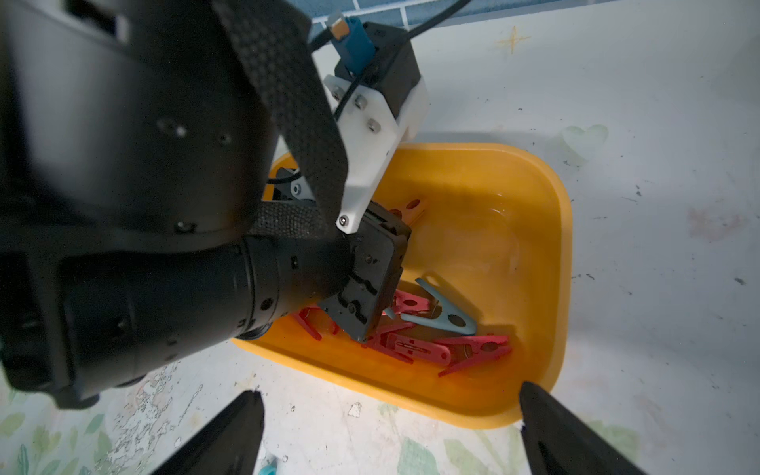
1. Sideways adjustment for the red clothespin at pixel [489, 347]? [millimetres] No need to be exact.
right by 77
2. 50 mm forward along the gripper axis — would that still leave it short of the red clothespin at pixel [489, 347]? (Y/N)
Y
